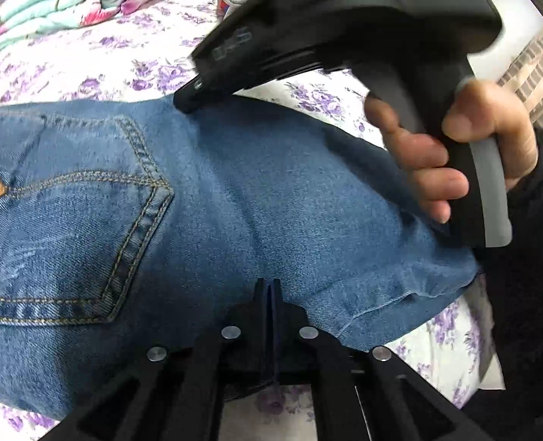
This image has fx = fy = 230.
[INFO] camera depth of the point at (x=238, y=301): 0.104 metres
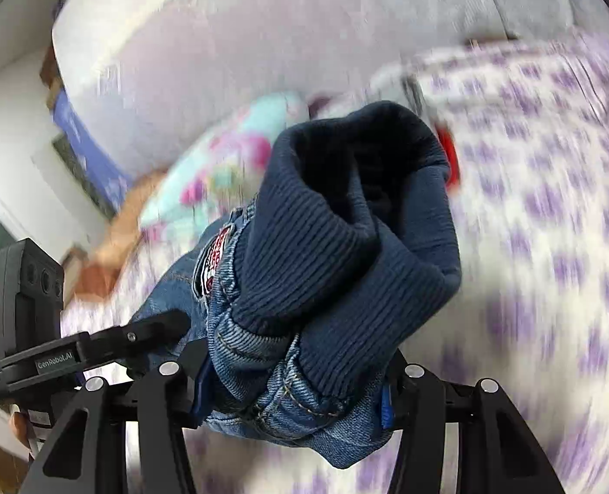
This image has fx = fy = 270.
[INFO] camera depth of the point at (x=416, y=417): 0.058 metres
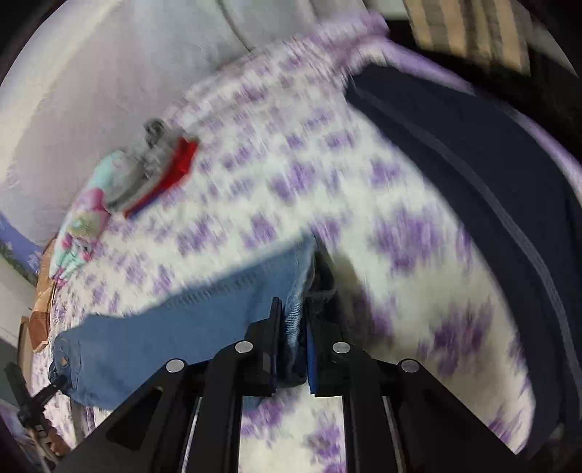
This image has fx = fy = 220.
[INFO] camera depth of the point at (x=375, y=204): 0.203 metres
